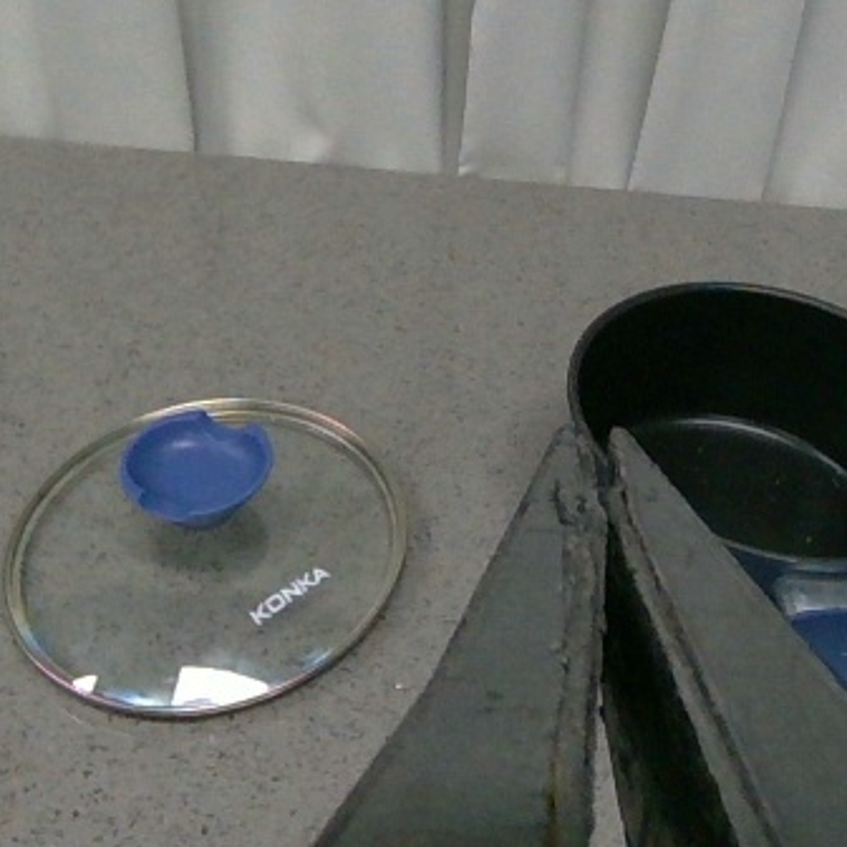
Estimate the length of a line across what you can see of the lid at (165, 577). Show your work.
True size ≈ 16.7 cm
Opposite edges: (23, 649), (380, 470)
Size in pixels = √((380 − 23)² + (649 − 470)²) = 399 px
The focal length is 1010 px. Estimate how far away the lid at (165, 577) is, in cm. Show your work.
Distance from the camera = focal length × true size ÷ size in pixels = 1010 × 16.7 ÷ 399 = 42.3 cm
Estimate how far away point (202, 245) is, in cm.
64.0
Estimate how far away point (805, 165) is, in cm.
72.3
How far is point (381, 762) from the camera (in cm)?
6.1
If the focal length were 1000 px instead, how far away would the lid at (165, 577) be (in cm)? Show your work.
Distance from the camera = focal length × true size ÷ size in pixels = 1000 × 16.7 ÷ 399 = 41.9 cm
